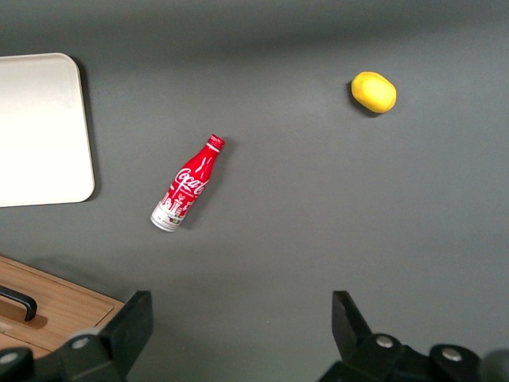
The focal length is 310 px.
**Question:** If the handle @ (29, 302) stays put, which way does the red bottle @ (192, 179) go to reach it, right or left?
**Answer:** left

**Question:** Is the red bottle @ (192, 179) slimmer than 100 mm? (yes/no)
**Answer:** Yes

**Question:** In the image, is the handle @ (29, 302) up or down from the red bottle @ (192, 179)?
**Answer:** down

